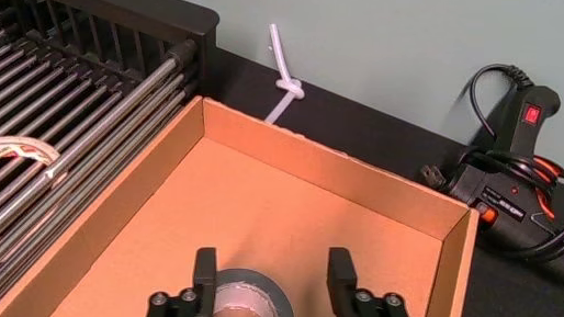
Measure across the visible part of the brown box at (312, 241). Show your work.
Real size ≈ 23.1 cm
Edge pixels: (52, 247), (473, 238)
Size in pixels = sqrt((473 - 52)^2 + (247 - 238)^2) = 421 px
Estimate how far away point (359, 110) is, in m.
0.368
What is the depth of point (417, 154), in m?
0.335
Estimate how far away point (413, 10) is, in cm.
30.7
